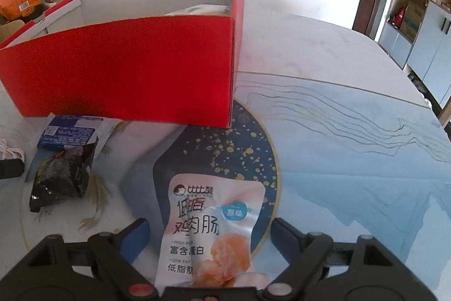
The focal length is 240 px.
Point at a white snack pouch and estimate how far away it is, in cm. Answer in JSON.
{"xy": [205, 247], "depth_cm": 13.8}
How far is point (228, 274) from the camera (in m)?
0.129
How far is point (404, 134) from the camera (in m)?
0.218
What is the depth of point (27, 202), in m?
0.169
